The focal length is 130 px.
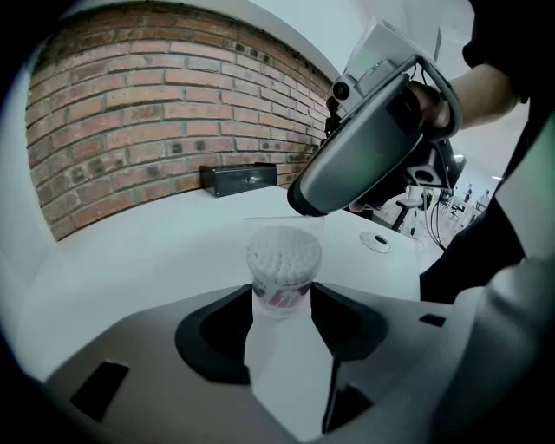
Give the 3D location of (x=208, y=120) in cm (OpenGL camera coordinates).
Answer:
(-23.8, 34.2, -34.5)

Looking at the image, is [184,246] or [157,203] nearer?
[184,246]

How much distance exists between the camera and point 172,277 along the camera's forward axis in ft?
0.441

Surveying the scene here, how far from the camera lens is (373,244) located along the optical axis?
0.701ft

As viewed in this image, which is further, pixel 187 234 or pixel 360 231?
pixel 360 231

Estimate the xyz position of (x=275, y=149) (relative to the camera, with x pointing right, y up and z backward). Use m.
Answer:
(-0.019, 0.357, -0.602)

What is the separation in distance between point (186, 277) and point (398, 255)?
349mm

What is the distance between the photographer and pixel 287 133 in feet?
2.000

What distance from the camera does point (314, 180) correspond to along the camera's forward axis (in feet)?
0.186

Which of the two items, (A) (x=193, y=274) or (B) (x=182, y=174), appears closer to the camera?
(A) (x=193, y=274)

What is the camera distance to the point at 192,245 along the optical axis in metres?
0.187

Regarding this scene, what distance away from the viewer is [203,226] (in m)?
0.234

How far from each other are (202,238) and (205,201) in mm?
169

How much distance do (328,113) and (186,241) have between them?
1.160 m

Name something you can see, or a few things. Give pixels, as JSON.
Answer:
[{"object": "white tabletop", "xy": [130, 251]}, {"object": "white swab heads", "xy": [284, 253]}]

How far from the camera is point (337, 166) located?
0.051m

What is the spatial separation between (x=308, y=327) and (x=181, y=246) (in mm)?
211

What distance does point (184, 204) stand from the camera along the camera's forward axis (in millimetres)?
312
